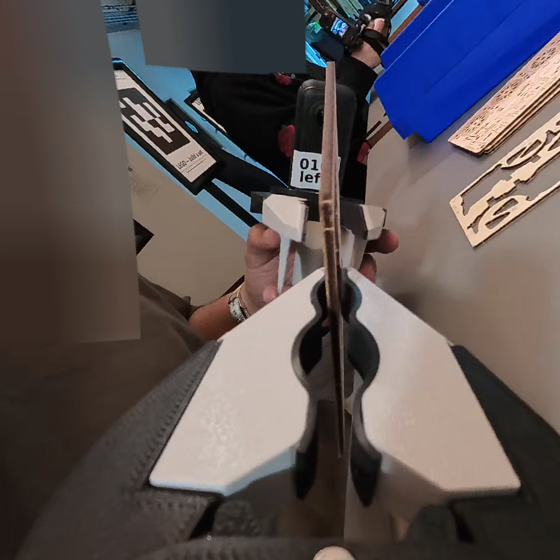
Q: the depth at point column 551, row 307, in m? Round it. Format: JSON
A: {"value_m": 0.18}
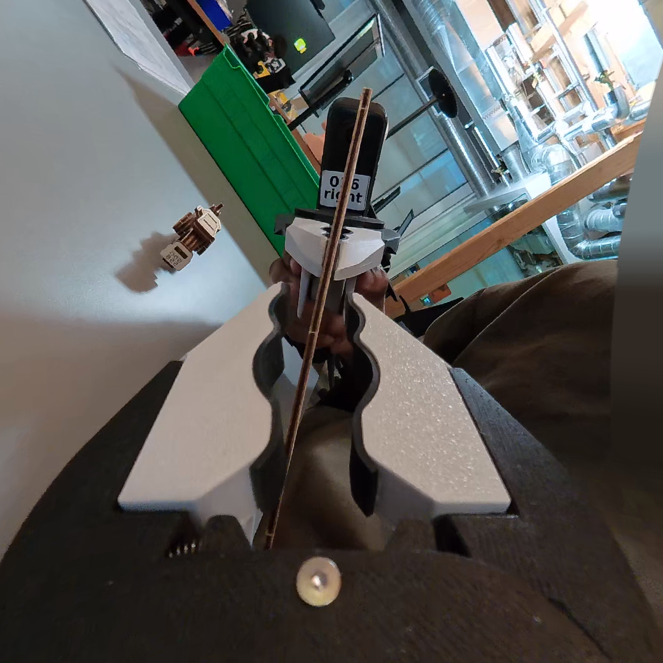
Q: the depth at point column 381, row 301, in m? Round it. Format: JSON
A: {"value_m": 0.29}
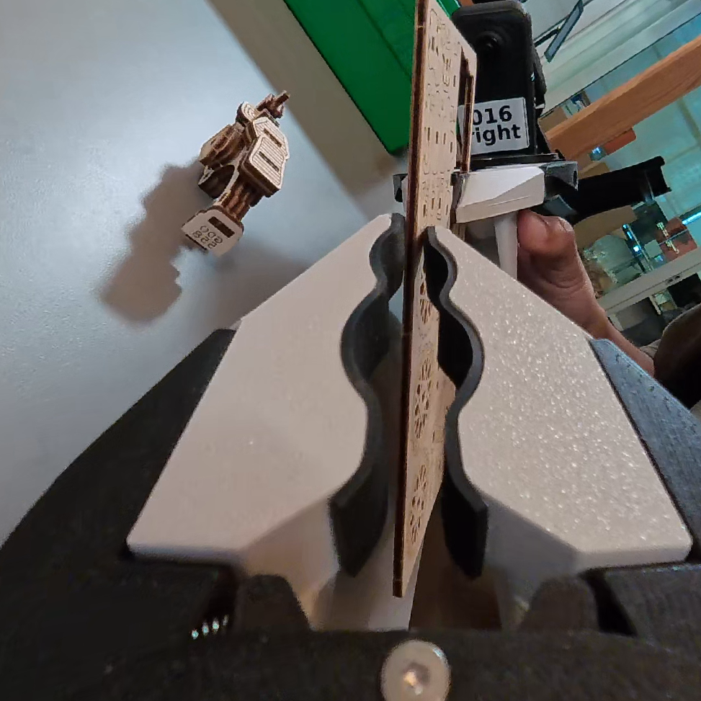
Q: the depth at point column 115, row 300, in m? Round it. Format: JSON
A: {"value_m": 0.18}
